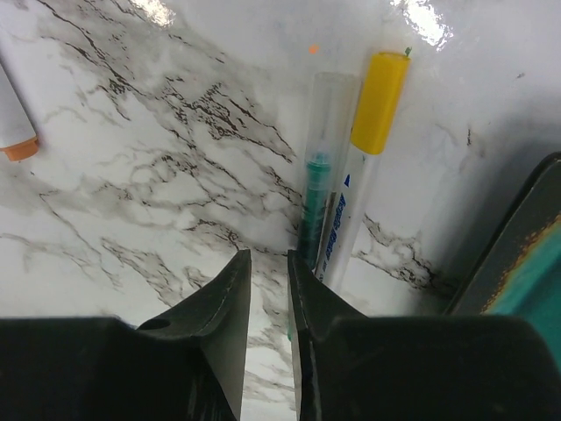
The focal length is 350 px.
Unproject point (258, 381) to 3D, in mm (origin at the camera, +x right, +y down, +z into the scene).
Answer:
(-17, 116, 233)

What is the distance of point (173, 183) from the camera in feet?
0.463

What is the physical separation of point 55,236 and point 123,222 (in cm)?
3.7

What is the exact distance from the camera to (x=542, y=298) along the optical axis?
155 mm

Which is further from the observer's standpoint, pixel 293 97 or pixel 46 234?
pixel 46 234

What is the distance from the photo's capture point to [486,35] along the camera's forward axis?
0.104 metres

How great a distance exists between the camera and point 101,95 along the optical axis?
0.395 ft

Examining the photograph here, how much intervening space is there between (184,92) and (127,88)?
2.0 centimetres

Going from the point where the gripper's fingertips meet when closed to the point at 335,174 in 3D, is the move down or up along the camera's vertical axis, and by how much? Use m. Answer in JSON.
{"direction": "up", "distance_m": 0.034}

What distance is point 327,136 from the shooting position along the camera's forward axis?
0.125 meters

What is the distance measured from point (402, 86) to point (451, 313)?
0.096 metres

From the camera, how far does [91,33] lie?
10.9 cm

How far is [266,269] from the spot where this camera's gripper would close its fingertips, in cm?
2.1

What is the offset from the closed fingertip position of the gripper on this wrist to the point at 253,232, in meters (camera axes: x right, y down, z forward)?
(-0.007, -0.010, 0.006)

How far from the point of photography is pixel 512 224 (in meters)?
0.114

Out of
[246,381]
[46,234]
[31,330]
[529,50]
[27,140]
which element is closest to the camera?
[31,330]

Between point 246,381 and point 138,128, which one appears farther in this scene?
point 246,381

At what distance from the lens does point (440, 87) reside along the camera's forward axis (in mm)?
113

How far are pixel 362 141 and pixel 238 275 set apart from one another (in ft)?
0.199

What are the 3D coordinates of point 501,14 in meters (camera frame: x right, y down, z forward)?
(0.064, -0.058, 0.100)

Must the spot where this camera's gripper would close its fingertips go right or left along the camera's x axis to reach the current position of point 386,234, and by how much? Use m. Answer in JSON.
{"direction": "right", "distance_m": 0.052}

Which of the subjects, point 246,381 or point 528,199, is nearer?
point 528,199

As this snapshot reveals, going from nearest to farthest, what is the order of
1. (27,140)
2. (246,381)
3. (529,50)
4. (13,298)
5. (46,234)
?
(529,50) < (27,140) < (46,234) < (13,298) < (246,381)

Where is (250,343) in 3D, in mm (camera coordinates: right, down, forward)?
(-20, 79, 207)

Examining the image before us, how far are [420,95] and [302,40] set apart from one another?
4.3cm

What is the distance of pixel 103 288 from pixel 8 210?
0.058 metres

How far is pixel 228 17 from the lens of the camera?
10.4 centimetres
